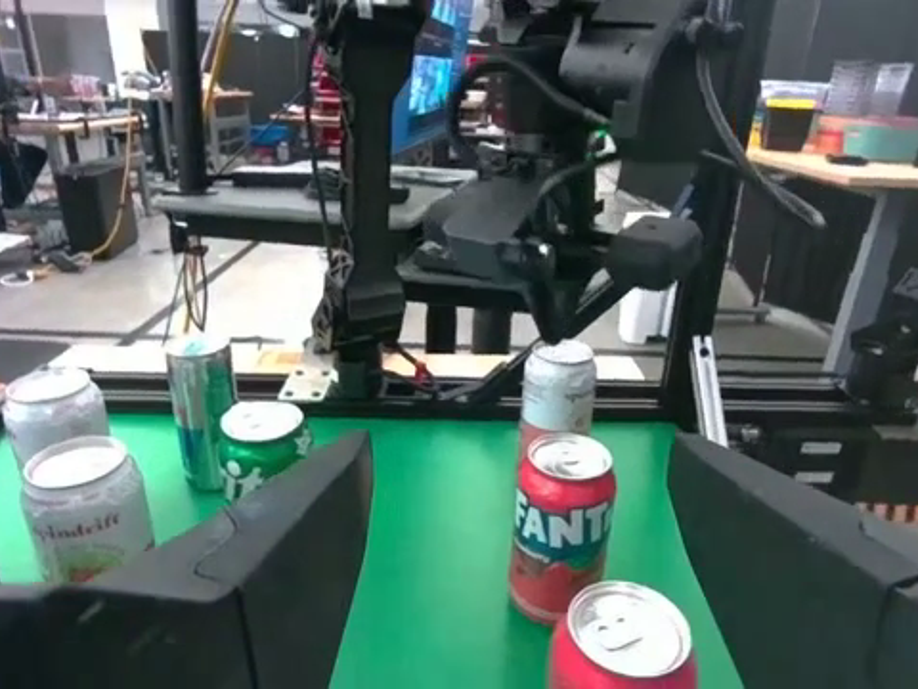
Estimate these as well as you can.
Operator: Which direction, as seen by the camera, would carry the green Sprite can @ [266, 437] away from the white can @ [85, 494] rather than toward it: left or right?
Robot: right
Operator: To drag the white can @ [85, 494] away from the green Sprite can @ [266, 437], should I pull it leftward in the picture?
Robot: yes
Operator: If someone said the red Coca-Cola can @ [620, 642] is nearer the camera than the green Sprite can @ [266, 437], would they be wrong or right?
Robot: right
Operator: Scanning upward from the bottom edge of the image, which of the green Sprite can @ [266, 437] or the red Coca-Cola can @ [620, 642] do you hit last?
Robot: the green Sprite can
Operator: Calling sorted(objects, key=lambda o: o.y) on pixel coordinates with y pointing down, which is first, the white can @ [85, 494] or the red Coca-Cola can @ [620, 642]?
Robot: the white can
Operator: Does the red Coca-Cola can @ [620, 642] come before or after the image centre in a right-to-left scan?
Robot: before
